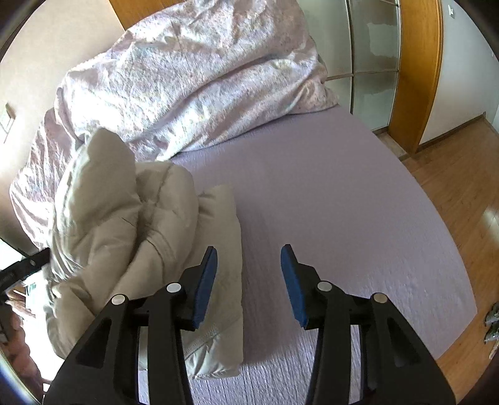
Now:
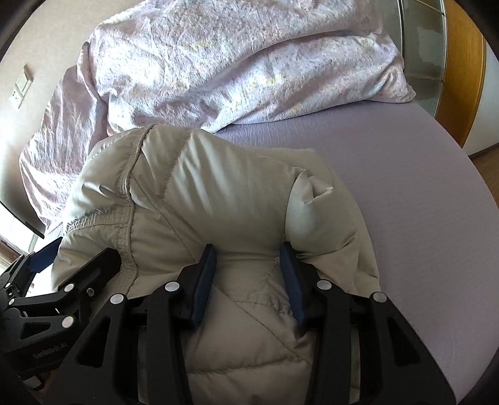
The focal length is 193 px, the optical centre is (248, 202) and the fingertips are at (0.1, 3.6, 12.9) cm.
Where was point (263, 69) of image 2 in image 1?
[194, 108]
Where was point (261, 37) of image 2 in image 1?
[189, 83]
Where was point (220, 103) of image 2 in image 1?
[168, 137]
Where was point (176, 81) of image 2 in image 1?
[133, 125]
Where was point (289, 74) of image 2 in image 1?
[214, 110]
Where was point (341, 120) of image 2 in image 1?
[261, 138]
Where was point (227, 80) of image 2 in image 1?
[171, 119]
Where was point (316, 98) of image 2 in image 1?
[238, 124]
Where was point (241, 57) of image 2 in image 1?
[177, 102]
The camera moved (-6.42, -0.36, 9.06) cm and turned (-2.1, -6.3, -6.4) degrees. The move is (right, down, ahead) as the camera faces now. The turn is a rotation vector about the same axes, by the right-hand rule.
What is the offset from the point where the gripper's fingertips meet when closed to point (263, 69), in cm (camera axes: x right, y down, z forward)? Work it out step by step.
In image 1: (194, 108)
Lens distortion: too large to triangulate
Depth ≈ 22.9 cm
Right of the camera ≈ 2.1 cm
Down from the camera ≈ -19.2 cm
Offset = (right, down, depth) - fingertips = (2.1, -19.2, 22.9) - (0.1, 3.6, 12.9) = (2.0, -22.8, 10.0) cm
Between the fingers? no
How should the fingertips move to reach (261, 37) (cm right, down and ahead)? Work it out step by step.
In image 1: (189, 83)
Lens distortion: too large to triangulate
Depth ≈ 17.7 cm
Right of the camera ≈ 1.7 cm
Down from the camera ≈ -21.0 cm
Offset = (right, down, depth) - fingertips = (1.7, -21.0, 17.7) - (0.1, 3.6, 12.9) = (1.6, -24.6, 4.8) cm
Between the fingers? no
